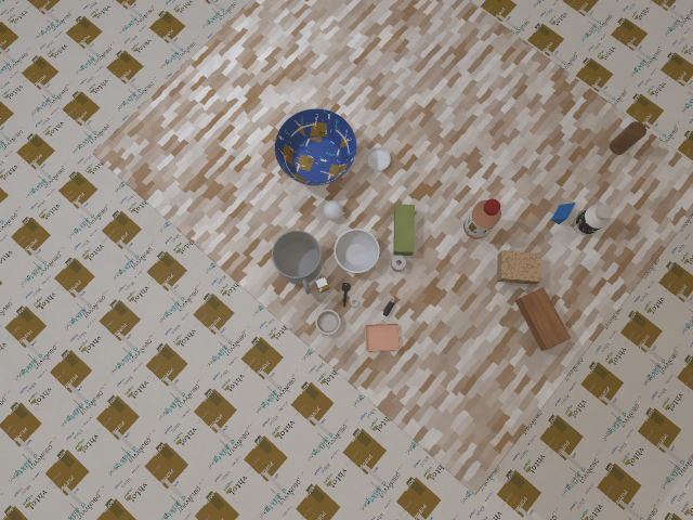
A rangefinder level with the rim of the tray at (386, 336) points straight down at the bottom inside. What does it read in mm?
8

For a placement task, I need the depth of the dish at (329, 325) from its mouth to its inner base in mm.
15

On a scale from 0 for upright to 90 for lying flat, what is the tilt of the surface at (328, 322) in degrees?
89

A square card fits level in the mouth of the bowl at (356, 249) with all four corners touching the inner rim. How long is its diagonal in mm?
88

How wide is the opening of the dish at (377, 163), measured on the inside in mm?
53

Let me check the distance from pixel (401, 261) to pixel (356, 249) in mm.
99

